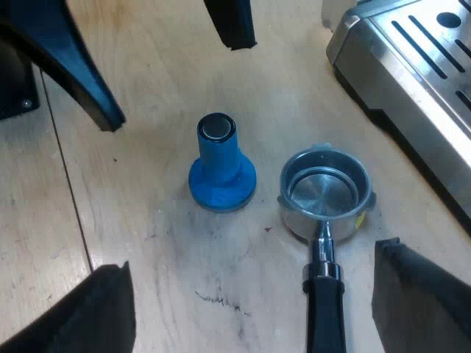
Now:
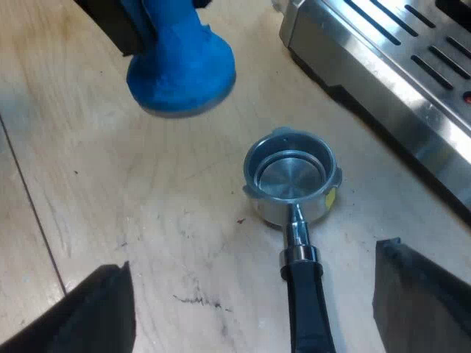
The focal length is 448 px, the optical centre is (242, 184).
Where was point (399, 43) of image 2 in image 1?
[446, 77]
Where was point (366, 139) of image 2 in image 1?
[399, 165]
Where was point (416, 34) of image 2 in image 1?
[463, 70]
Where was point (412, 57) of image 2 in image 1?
[457, 93]
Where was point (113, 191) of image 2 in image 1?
[148, 183]
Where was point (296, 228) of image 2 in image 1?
[323, 244]
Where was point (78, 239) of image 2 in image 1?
[110, 225]
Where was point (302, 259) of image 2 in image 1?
[326, 275]
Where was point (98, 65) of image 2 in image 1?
[147, 58]
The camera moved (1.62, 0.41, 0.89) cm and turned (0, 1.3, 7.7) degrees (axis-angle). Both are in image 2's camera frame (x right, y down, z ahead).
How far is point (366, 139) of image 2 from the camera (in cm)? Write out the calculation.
In image 1: (399, 165)
Lens distortion: small
With the camera's turn undone = (399, 165) rotated by (0, -1.3, -7.7) degrees = (384, 145)
Disparity in x = 384 - 366 = 18 px
Pixels from centre = 384 - 242 = 142 px
Depth = (focal length * move right - pixels from centre * move ahead) / disparity = (448 * 1.62 - 142 * 0.89) / 18 = (725.76 - 126.38) / 18 = 599.38 / 18 = 33.3 cm
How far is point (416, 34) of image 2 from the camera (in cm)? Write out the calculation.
In image 1: (463, 70)
Lens distortion: small
With the camera's turn undone = (463, 70) rotated by (0, -1.3, -7.7) degrees = (434, 44)
Disparity in x = 434 - 416 = 18 px
Pixels from centre = 434 - 242 = 192 px
Depth = (focal length * move right - pixels from centre * move ahead) / disparity = (448 * 1.62 - 192 * 0.89) / 18 = (725.76 - 170.88) / 18 = 554.88 / 18 = 30.8 cm
